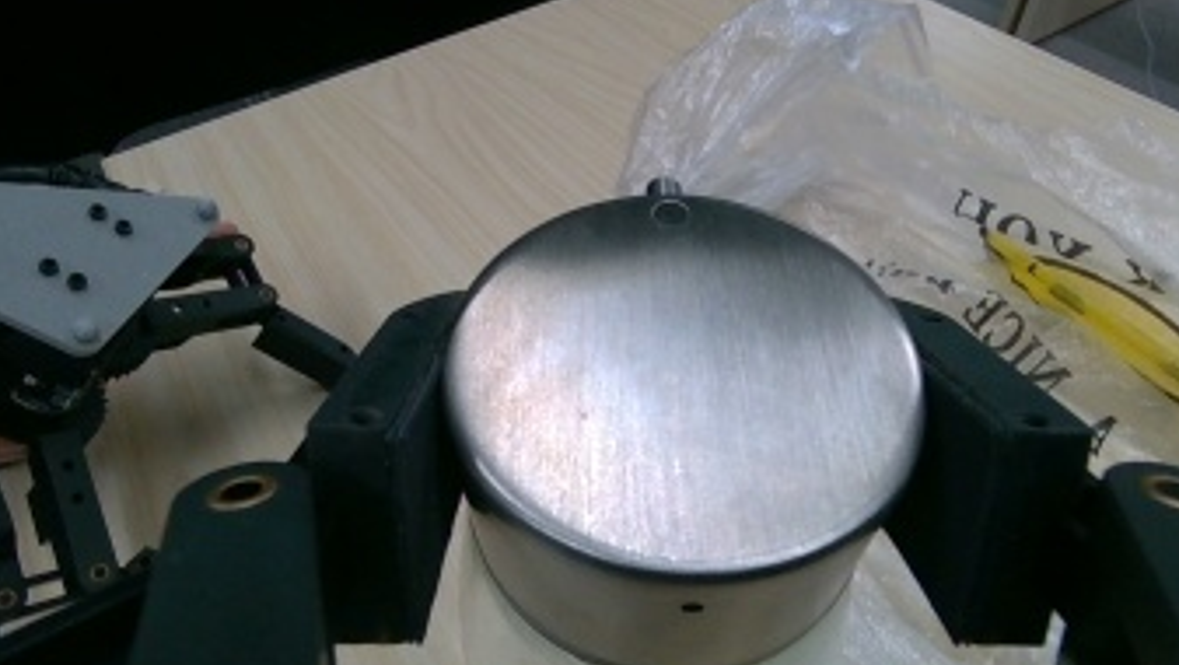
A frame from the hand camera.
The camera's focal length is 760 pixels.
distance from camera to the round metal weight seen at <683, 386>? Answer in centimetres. 7.4 centimetres
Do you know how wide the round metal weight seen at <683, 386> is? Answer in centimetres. 4.4 centimetres
